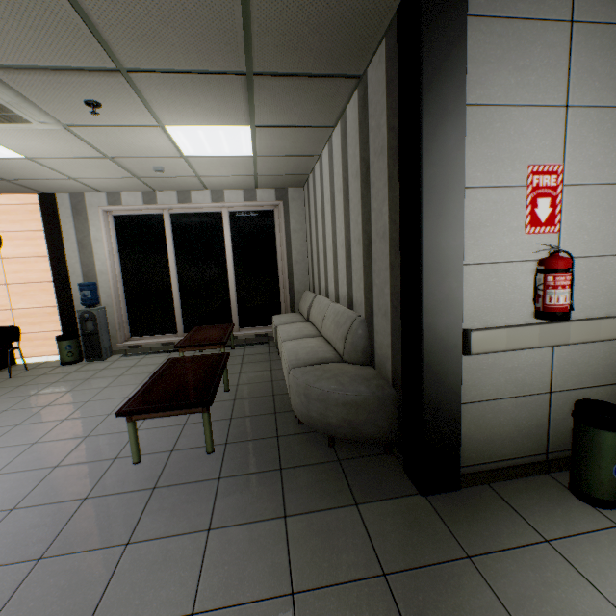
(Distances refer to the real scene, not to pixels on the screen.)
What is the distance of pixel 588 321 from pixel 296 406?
95.7 inches

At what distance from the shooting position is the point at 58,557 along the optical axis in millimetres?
1882

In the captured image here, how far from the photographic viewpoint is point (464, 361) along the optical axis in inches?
84.0

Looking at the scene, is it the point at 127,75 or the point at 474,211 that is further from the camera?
the point at 127,75

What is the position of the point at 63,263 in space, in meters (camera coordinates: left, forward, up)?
(4.87, 6.13, 0.89)

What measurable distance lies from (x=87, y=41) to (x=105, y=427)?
11.5 ft

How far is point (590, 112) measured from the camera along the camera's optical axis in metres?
2.02

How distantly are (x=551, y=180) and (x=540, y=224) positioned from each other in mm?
292

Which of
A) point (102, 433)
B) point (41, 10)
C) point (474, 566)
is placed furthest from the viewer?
point (102, 433)

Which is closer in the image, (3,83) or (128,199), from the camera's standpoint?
(3,83)

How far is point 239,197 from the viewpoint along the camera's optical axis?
6.48 meters

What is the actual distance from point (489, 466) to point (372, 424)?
2.88ft

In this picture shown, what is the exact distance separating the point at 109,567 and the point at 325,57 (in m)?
3.79

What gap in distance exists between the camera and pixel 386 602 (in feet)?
5.04

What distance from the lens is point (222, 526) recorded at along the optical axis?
204 cm

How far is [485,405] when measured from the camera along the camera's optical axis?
221 centimetres

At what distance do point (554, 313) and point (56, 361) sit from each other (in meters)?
8.05

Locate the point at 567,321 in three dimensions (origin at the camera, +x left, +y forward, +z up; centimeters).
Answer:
(-181, 215, -10)

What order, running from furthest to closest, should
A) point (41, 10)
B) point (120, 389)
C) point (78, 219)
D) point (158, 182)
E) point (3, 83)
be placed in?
point (78, 219) > point (158, 182) > point (120, 389) > point (3, 83) > point (41, 10)

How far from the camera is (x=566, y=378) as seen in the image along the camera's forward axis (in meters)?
2.28

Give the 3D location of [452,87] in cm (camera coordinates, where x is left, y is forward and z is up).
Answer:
(-86, 184, 132)

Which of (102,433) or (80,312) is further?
(80,312)

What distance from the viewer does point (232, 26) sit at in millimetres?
2070
